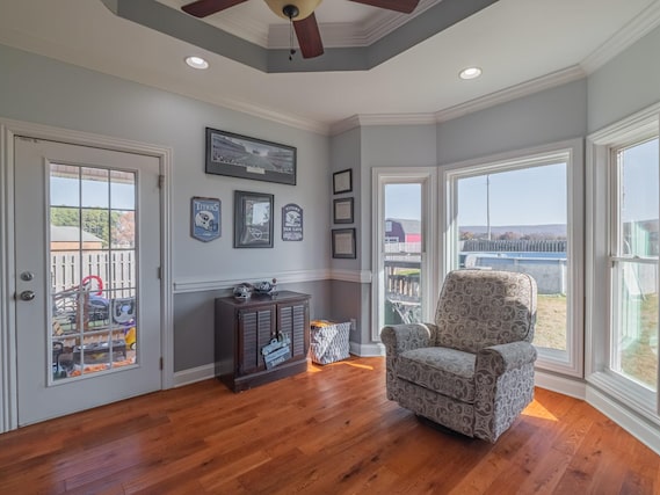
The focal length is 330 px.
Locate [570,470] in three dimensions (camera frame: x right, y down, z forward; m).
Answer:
(1.26, 1.17, 1.70)

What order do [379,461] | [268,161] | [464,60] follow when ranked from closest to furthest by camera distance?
[379,461] → [464,60] → [268,161]

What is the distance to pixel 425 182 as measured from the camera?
3394mm

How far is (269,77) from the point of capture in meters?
2.64

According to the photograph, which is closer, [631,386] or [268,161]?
[631,386]

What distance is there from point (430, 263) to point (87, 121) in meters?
3.06

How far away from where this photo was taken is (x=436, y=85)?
2.70 meters

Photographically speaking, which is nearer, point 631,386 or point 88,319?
point 631,386

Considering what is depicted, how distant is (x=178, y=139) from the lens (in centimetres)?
280

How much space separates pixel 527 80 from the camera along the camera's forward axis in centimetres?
259

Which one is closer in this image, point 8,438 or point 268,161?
point 8,438

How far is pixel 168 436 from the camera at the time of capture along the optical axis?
2101 millimetres

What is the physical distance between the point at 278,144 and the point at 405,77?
1.40m

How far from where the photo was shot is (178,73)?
2.61 meters

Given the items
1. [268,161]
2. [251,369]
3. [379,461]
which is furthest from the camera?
[268,161]

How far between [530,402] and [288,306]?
1.97 metres

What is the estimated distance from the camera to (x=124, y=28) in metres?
2.08

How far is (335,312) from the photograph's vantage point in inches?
149

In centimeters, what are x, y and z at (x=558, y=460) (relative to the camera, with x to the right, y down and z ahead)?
(125, 117, 177)

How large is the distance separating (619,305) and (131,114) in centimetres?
386

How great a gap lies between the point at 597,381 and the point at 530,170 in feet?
5.56

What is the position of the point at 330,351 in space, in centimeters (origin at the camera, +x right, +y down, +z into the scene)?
(0, 104, 330)

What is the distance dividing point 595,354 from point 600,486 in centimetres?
106
